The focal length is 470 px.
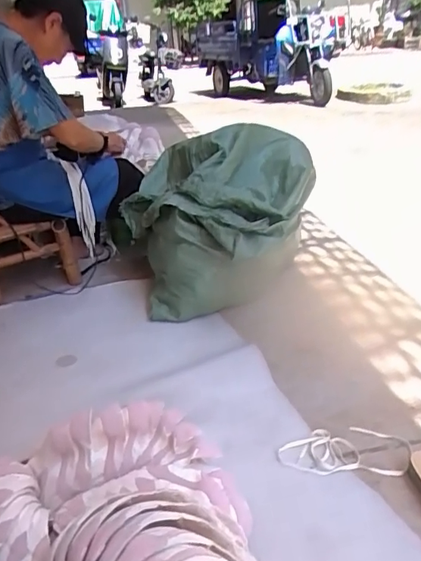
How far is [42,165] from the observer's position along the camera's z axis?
1.33 metres

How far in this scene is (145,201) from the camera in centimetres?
143.8

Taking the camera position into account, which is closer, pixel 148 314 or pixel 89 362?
pixel 89 362

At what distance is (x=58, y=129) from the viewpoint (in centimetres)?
120.1

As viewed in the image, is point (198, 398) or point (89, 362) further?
point (89, 362)

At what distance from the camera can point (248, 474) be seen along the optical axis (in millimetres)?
890

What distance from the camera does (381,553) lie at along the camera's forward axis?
741mm

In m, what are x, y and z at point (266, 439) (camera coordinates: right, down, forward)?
(0.113, 0.321, 0.950)

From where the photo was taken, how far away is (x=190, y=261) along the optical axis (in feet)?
4.16

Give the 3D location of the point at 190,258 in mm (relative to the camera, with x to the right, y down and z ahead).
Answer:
(-53, -60, 1264)

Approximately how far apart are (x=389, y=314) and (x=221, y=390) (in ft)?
1.93

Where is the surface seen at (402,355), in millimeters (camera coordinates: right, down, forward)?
(473, 186, 1164)

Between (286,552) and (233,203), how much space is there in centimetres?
80.5

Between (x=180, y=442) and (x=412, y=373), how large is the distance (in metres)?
0.63

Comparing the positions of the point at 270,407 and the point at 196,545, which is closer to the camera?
the point at 196,545

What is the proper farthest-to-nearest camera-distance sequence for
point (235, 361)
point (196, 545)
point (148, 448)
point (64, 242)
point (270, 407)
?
1. point (64, 242)
2. point (235, 361)
3. point (270, 407)
4. point (148, 448)
5. point (196, 545)

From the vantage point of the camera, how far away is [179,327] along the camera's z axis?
4.343 feet

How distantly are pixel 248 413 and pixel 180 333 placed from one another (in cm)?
38.0

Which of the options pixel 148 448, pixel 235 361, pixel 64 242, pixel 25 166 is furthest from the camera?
pixel 64 242

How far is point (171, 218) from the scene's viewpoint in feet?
4.10

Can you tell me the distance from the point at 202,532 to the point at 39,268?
1.31 meters

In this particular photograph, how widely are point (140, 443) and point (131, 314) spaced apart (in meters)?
0.65

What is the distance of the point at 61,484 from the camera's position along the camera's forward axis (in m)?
0.73
